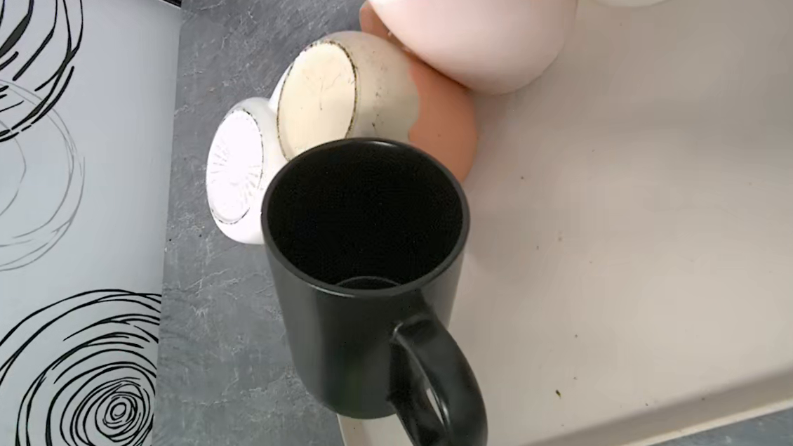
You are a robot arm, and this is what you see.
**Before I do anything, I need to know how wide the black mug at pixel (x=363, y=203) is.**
6.5 cm

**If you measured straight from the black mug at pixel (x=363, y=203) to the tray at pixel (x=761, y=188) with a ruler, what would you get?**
16.6 cm

